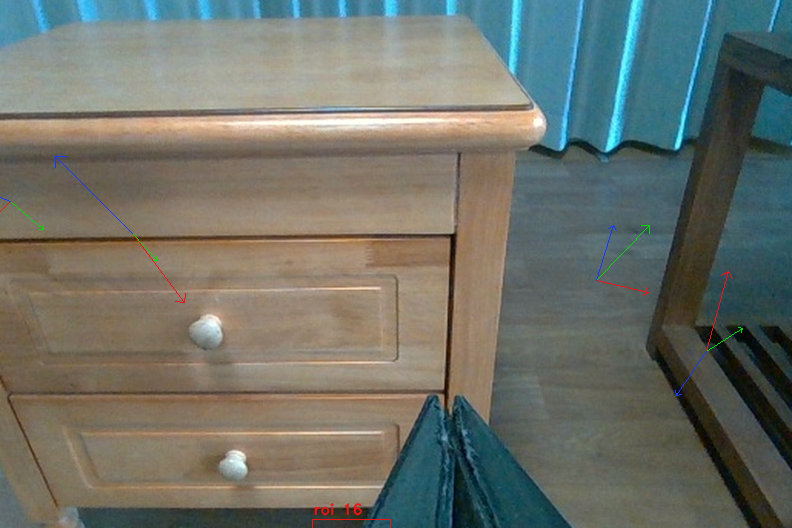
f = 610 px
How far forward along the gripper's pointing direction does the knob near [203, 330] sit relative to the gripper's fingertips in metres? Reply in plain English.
Still 0.30 metres.
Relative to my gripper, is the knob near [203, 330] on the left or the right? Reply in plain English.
Left, no doubt.
